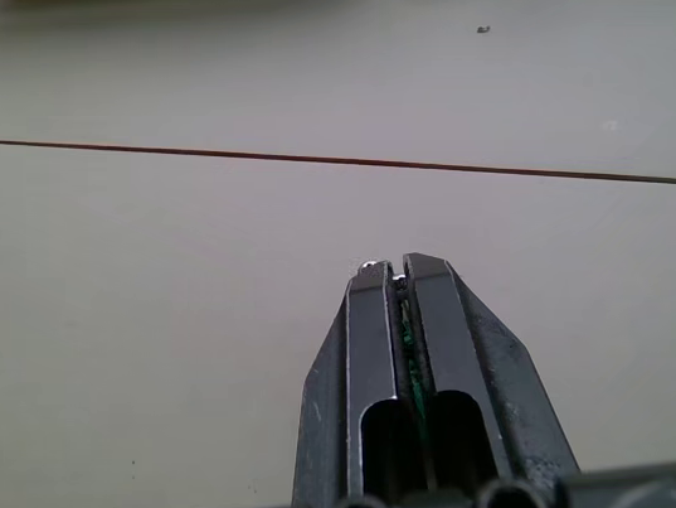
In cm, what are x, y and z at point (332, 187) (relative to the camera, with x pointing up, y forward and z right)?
(2.2, 16.2, -0.2)

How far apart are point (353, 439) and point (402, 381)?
0.035ft

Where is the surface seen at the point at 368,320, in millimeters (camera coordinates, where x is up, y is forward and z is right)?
(-10, 74, 5)

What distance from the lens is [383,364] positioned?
0.218ft

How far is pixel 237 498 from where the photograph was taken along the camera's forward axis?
0.350 ft

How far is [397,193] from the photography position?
15.7 cm

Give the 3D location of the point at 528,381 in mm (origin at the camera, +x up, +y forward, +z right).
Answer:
(-16, 62, 24)

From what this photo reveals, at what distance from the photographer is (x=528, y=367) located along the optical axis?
0.210ft

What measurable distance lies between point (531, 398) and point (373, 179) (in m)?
0.11

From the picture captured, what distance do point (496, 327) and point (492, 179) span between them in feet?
0.32

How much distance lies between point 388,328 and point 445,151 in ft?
0.36

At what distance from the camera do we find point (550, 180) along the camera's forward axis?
152mm

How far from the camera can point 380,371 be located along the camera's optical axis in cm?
6.6

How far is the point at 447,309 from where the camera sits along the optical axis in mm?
72

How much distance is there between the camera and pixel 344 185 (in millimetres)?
162

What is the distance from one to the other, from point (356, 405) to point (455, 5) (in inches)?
8.43

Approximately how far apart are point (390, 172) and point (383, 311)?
97 millimetres

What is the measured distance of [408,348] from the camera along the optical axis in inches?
2.85
